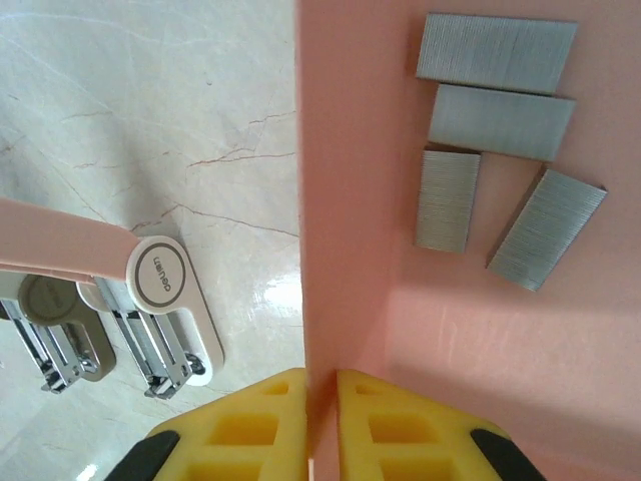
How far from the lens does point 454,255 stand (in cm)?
9.9

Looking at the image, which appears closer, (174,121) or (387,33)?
(387,33)

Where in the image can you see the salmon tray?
[341, 200]

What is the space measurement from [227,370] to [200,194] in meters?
0.075

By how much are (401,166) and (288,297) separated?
59 mm

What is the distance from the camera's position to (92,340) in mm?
176

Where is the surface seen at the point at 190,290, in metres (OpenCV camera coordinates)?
(-0.045, 0.017, 0.140)

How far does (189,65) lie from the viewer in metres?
0.110

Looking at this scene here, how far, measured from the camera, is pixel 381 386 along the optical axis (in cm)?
7.9

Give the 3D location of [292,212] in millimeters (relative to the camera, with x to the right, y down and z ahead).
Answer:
(-7, -9, 117)

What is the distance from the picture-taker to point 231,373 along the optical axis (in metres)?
0.159

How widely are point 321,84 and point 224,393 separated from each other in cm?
14.3

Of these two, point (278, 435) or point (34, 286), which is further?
point (34, 286)

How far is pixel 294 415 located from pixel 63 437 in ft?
0.867

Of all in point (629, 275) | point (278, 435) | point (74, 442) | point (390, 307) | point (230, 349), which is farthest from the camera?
point (74, 442)

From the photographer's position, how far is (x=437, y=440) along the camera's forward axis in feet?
0.206

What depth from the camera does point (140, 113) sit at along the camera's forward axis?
0.404 ft

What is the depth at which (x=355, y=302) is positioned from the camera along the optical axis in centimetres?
9.0
